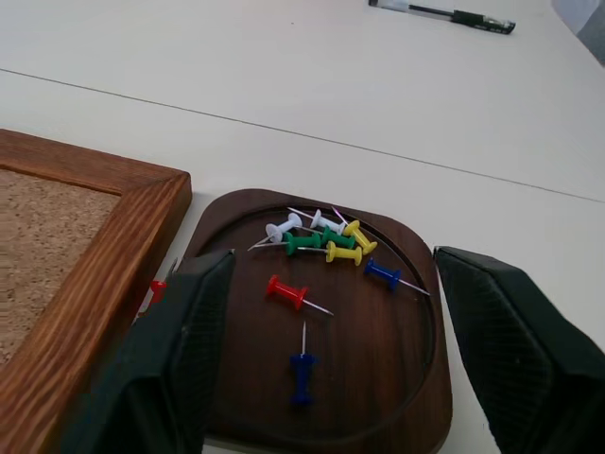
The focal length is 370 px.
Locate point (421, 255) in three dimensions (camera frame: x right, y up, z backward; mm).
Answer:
(52, -12, -156)

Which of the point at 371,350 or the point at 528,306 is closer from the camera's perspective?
the point at 528,306

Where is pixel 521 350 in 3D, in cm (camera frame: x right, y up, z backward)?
(3.8, -2.1, -6.3)

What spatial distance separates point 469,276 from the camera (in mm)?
82

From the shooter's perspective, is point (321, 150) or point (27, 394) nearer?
point (27, 394)

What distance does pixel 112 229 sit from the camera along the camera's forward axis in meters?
0.127

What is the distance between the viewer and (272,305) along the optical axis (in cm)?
13.1

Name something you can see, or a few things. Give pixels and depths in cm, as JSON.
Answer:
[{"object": "dark brown tray", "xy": [416, 416], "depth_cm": 11.1}]

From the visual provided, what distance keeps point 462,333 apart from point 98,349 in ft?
0.315

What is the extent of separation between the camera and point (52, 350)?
10.0 centimetres

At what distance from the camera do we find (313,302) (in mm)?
136

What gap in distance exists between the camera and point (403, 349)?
127 millimetres

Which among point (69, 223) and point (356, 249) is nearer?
point (69, 223)

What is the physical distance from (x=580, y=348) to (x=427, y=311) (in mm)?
82

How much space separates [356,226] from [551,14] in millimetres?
490

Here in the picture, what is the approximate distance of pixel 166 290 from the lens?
0.238 ft

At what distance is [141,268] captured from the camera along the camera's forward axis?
0.398 feet
